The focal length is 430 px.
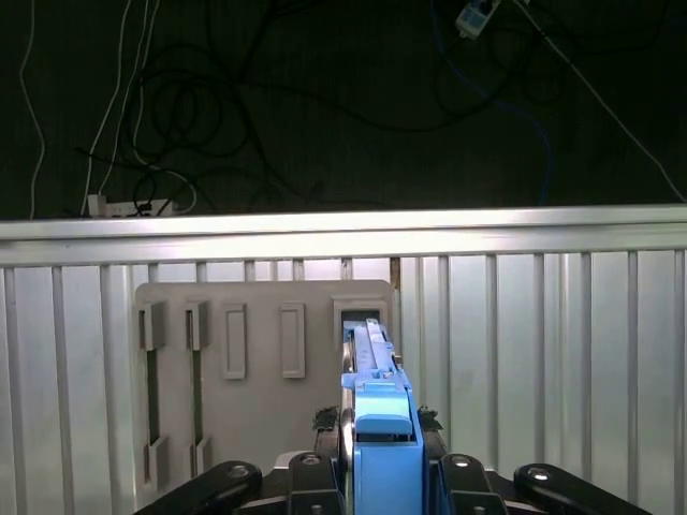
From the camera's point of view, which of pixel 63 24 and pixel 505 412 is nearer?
pixel 505 412

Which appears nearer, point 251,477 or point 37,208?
point 251,477

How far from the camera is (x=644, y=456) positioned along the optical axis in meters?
0.358

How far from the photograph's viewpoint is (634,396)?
0.356 metres

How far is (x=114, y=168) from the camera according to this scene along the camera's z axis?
117.8 cm

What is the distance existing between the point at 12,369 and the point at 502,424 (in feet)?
1.350

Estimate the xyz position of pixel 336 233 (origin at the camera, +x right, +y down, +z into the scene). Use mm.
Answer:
(-6, -24, 349)

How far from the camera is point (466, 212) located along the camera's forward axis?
0.349 m

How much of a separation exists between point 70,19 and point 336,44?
29.45 inches

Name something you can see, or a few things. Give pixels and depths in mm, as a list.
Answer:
- disk (381, 406): 135 mm
- grey holder plate (258, 408): 342 mm

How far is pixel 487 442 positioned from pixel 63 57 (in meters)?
1.422

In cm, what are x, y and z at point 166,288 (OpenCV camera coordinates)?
(-14.2, 2.0, 34.0)

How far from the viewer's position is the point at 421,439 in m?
0.129

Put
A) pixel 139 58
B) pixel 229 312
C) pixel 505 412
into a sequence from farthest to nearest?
pixel 139 58 > pixel 505 412 > pixel 229 312

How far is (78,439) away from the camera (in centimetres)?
35.1

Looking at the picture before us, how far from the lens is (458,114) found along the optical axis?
1.181 metres

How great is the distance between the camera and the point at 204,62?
3.831 feet

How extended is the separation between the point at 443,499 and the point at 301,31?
1.275m
